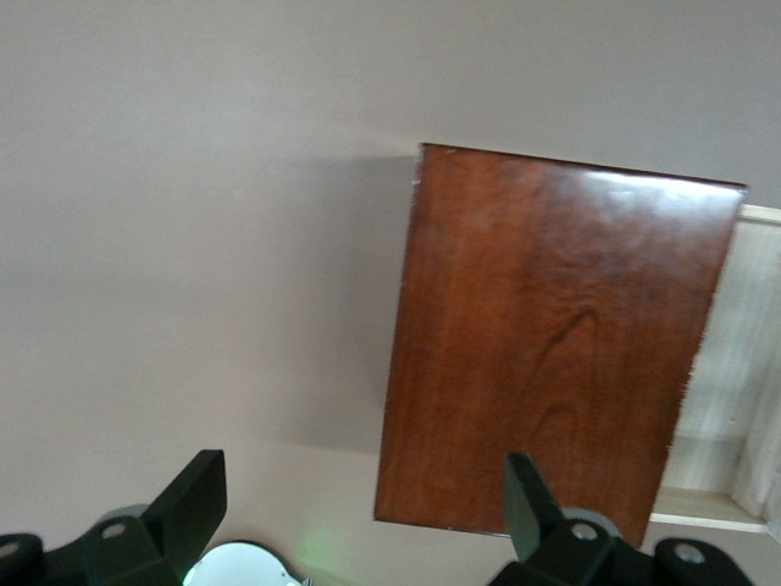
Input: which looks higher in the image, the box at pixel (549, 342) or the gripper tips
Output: In the image, the box at pixel (549, 342) appears higher than the gripper tips.
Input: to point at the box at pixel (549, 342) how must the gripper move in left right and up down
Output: About 141 millimeters right and 4 millimeters up.
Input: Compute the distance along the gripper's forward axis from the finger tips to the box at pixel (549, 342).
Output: Approx. 237 millimeters.
